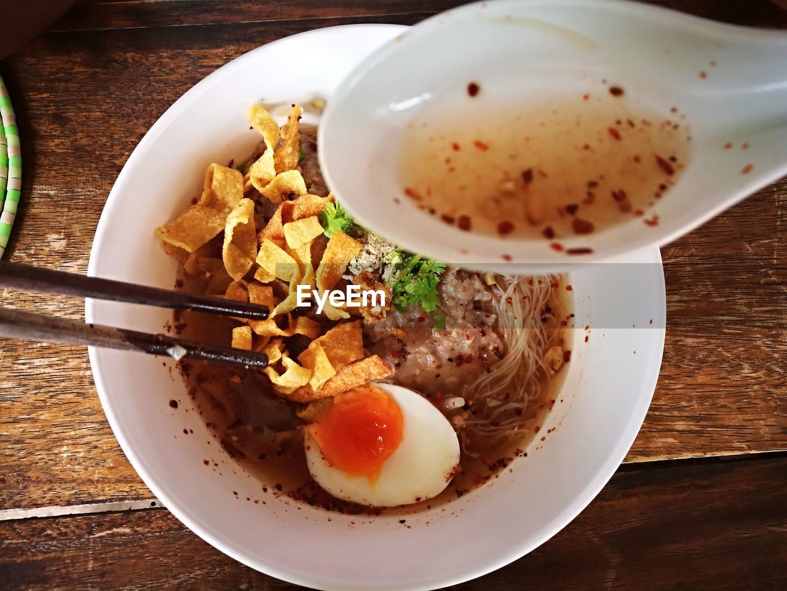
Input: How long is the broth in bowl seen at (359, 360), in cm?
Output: close to 13.8 cm
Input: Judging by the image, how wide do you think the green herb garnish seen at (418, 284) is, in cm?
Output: My estimate is 1.9 cm.
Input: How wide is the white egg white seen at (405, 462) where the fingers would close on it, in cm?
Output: Around 4.2 cm, I'd say.
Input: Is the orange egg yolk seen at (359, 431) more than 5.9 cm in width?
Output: nope
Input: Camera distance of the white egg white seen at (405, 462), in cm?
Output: Approximately 22.8 cm.
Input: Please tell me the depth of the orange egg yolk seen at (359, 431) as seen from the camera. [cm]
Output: Maybe 22.7 cm.
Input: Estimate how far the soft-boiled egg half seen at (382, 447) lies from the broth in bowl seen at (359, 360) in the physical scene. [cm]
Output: Straight line: 3.0 cm.
